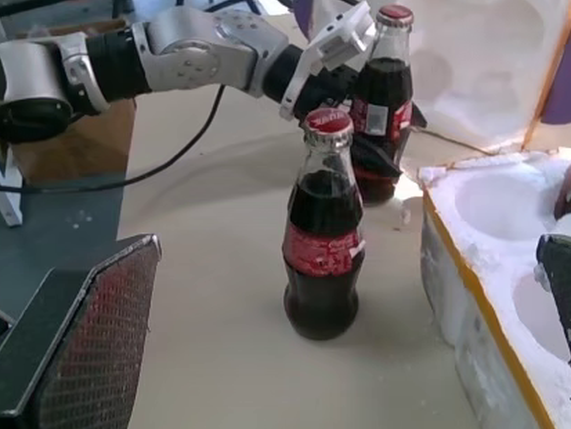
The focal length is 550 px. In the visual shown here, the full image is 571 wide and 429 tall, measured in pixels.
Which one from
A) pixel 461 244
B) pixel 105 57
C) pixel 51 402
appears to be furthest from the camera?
pixel 105 57

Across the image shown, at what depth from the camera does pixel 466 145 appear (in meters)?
0.575

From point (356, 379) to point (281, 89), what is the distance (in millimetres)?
241

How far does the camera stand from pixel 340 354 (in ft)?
1.336

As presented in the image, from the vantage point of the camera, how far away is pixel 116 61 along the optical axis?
1.456 feet

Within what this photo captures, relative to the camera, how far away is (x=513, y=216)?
1.255 feet

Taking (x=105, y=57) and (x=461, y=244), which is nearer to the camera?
(x=461, y=244)

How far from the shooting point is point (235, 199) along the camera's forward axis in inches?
20.84

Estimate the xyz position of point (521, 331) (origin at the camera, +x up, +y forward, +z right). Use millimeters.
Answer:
(-63, 294, 127)

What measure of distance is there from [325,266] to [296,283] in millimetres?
33

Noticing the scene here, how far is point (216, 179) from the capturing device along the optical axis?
55.4 centimetres

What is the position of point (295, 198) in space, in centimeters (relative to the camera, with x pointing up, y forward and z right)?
(1.0, 34.5, 0.6)

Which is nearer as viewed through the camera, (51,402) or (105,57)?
(51,402)

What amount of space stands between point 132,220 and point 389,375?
0.269 metres

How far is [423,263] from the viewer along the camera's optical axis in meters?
0.421

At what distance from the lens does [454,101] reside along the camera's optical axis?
0.551 metres

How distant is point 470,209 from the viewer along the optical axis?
38.2cm

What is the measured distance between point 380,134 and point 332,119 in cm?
16.6

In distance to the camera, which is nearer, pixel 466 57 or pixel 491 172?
pixel 491 172

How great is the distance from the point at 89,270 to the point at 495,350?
0.908 ft

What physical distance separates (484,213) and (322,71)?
6.74 inches

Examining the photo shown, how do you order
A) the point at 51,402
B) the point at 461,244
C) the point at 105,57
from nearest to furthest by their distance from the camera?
the point at 51,402, the point at 461,244, the point at 105,57

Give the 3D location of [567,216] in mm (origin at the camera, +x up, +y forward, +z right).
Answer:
(-1, 368, 188)
